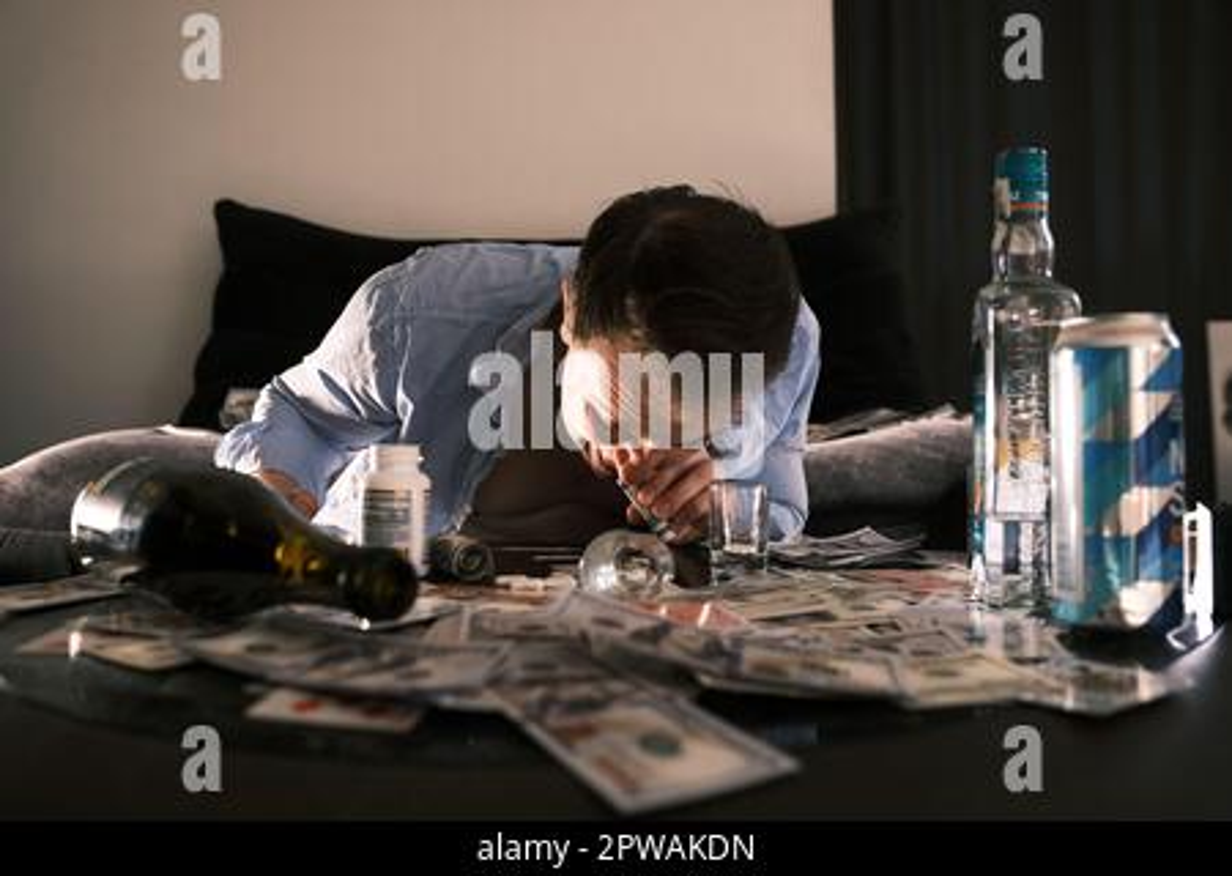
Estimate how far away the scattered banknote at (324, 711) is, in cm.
52.5
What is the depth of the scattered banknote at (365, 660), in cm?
59.0
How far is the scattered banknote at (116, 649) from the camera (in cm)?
67.4
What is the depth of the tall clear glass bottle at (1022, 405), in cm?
86.1
